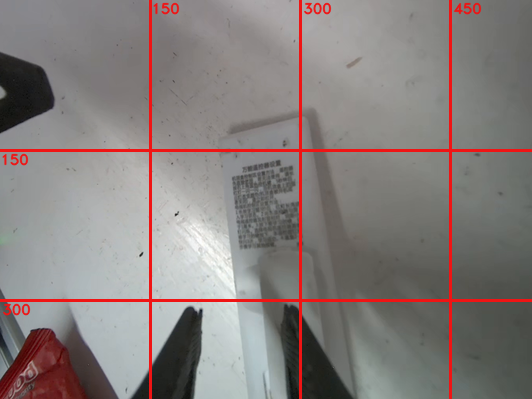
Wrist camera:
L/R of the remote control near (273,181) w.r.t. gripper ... right
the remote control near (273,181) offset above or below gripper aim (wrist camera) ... 0.025 m up
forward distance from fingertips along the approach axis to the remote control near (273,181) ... 0.049 m
